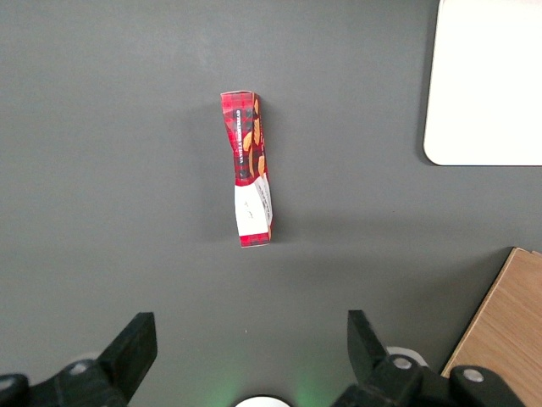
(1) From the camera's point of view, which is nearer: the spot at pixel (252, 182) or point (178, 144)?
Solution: The spot at pixel (252, 182).
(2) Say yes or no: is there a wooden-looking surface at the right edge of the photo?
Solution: Yes, there is.
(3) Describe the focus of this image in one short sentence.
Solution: The image is mostly sharp, with the packet and surface in clear focus.
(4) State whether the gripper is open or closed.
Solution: It is open.
